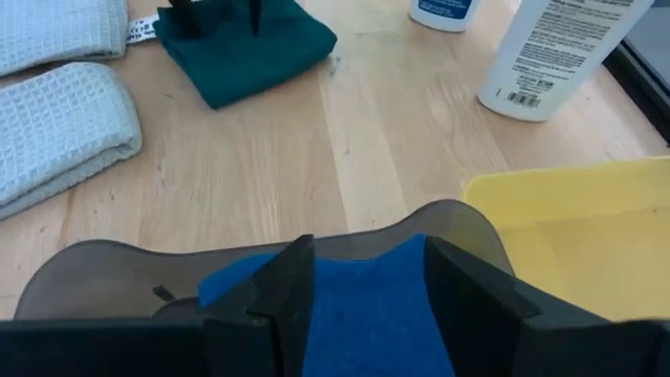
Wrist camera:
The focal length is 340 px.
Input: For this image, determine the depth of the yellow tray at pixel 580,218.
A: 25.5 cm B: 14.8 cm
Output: A
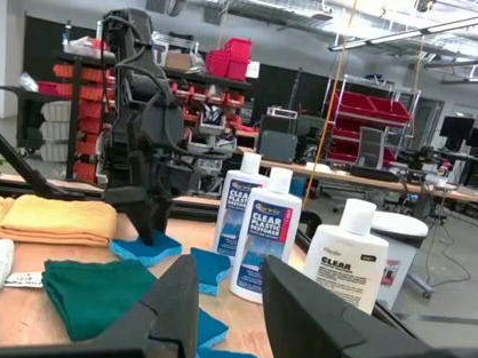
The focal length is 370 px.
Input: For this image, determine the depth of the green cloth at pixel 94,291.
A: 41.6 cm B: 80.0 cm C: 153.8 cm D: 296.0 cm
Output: A
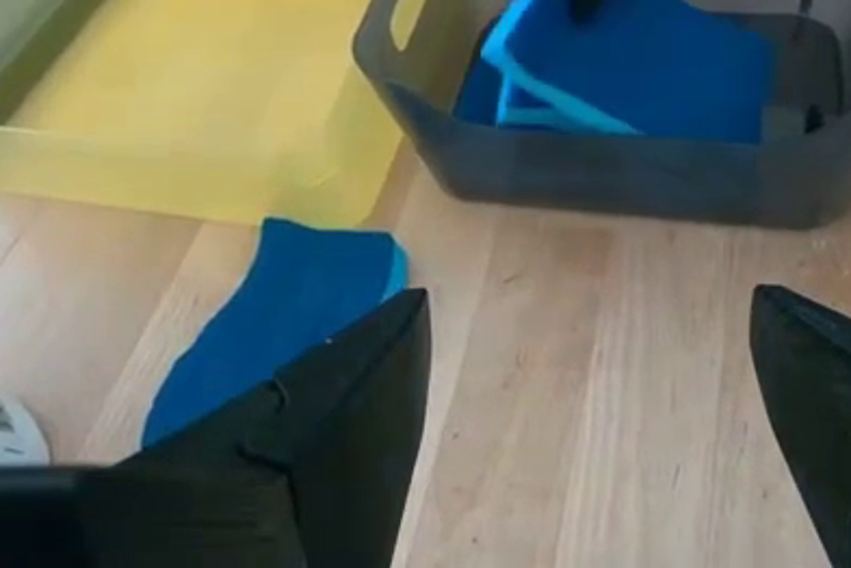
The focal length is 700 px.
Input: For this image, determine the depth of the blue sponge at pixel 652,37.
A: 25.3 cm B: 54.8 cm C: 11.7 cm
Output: A
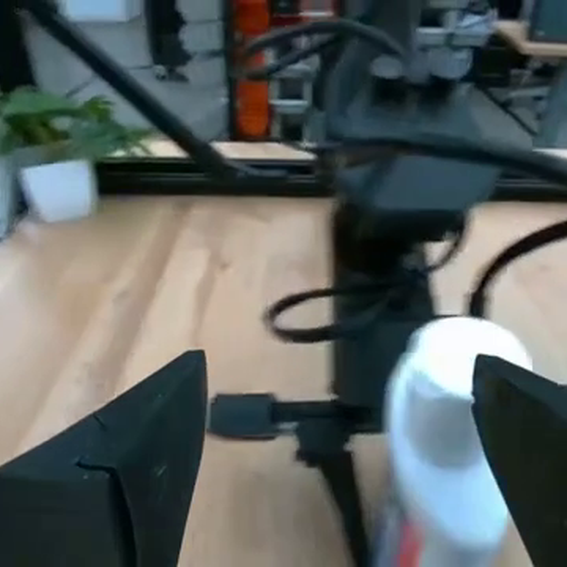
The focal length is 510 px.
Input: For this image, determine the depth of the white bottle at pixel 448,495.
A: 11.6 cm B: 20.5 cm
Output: A
